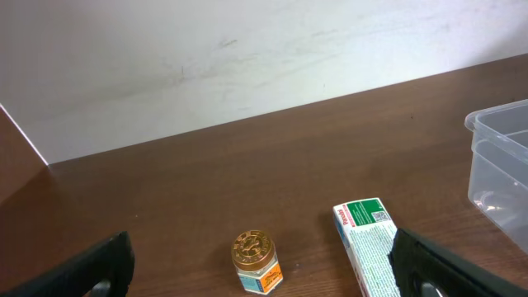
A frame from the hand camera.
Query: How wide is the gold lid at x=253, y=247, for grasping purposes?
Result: 3.9 centimeters
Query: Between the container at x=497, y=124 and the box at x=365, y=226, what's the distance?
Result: 16.2 centimeters
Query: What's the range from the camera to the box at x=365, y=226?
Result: 26.3 centimeters
